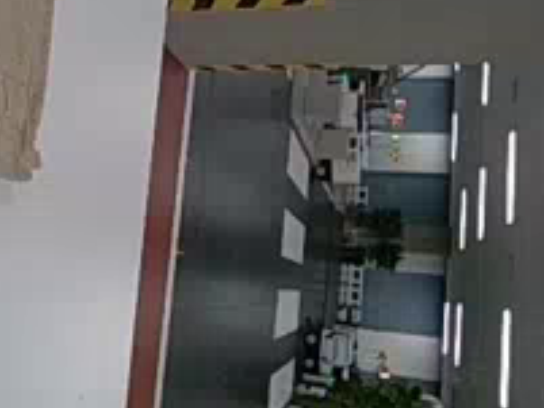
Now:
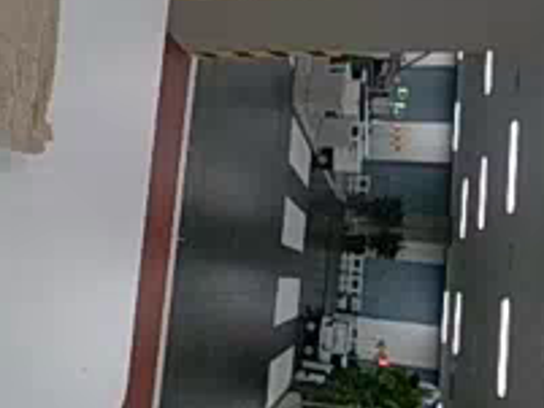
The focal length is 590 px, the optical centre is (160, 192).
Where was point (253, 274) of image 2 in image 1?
[252, 286]
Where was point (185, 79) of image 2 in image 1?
[183, 92]
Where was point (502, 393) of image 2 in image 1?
[504, 404]
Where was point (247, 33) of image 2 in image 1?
[245, 47]
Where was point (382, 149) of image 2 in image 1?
[381, 161]
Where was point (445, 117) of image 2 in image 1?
[443, 128]
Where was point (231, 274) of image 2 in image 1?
[230, 287]
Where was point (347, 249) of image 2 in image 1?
[347, 261]
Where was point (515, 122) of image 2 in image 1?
[513, 133]
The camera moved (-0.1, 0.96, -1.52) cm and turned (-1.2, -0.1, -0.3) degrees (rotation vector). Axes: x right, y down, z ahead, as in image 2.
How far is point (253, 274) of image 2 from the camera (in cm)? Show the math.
Same point in image 1: (252, 286)
Lens distortion: small
With the camera's turn undone = (252, 286) rotated by (1.2, 0.1, 0.3) degrees = (252, 274)
Disparity in x = 252 − 253 = -1 px, too small to triangulate
Depth by eye ≈ 538.9 cm
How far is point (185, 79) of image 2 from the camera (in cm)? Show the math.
Same point in image 1: (183, 92)
Lens distortion: small
With the camera's turn undone = (183, 92) rotated by (1.2, 0.1, 0.3) degrees = (185, 79)
Disparity in x = 185 − 185 = 0 px, too small to triangulate
Depth by eye ≈ 323.1 cm
